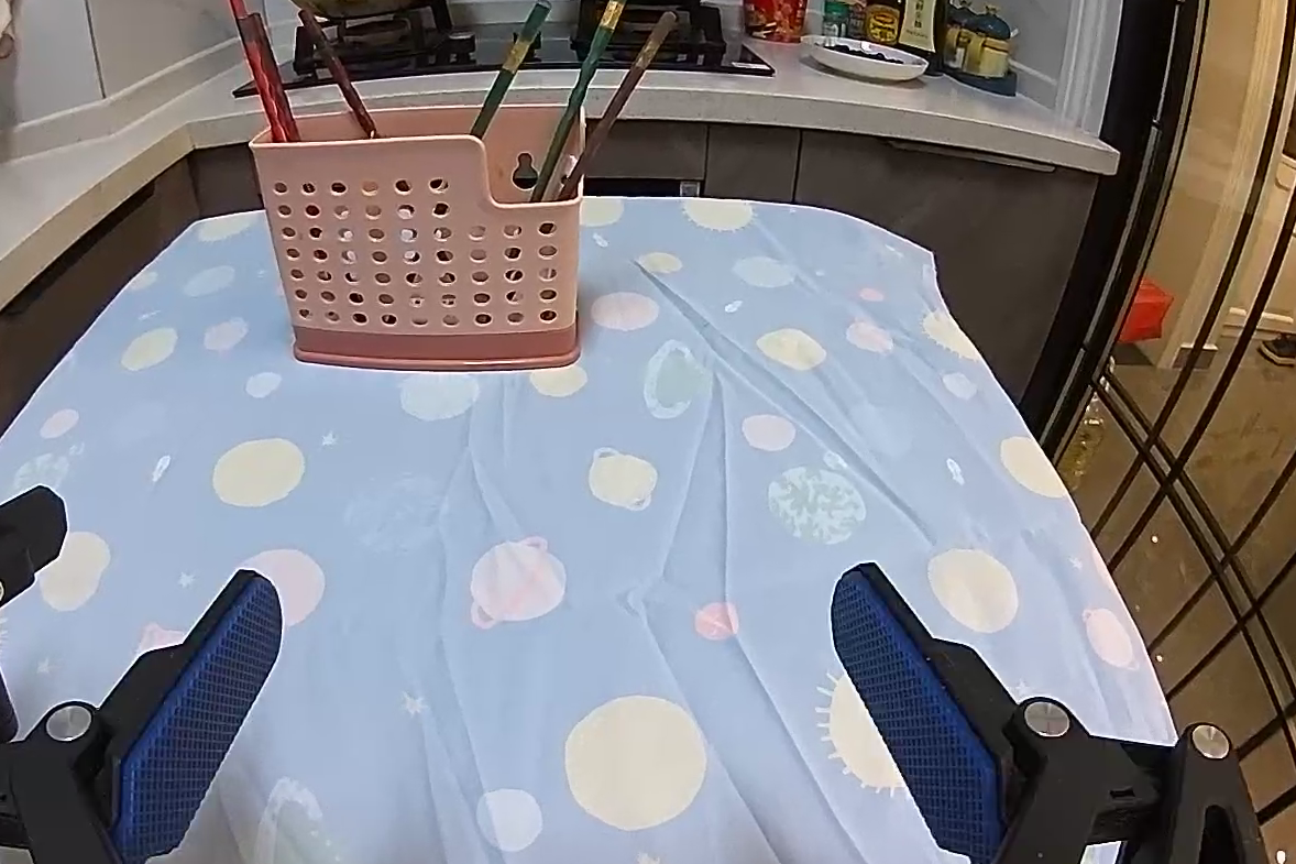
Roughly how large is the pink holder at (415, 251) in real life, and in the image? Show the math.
True span ≈ 15.9 cm
Edges: (413, 107), (423, 369)
Span in the image = √((423 - 413)² + (369 - 107)²) = 262 px
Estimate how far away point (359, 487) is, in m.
0.334
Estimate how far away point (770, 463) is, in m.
0.343
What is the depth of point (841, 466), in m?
0.340
